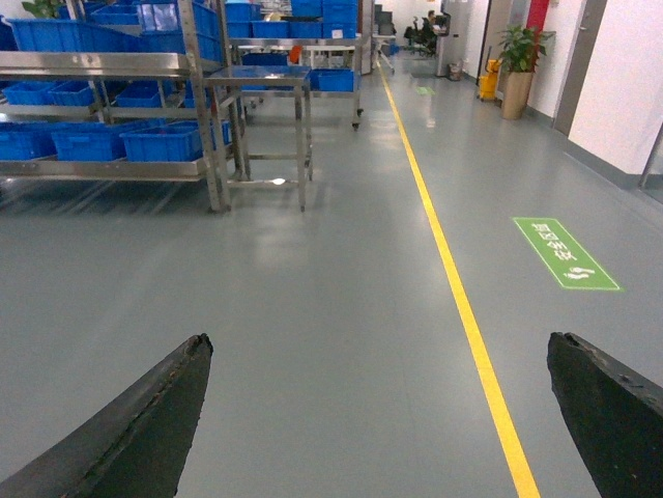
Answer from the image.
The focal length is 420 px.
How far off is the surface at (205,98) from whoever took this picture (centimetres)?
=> It's 225cm away.
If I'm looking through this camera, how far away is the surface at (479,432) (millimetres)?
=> Roughly 1220mm.
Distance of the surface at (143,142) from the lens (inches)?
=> The camera is 88in from the surface at (143,142).
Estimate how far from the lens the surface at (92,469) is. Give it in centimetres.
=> Around 6cm.
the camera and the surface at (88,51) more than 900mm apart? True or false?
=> true
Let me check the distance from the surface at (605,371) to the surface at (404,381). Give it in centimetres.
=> roughly 137cm
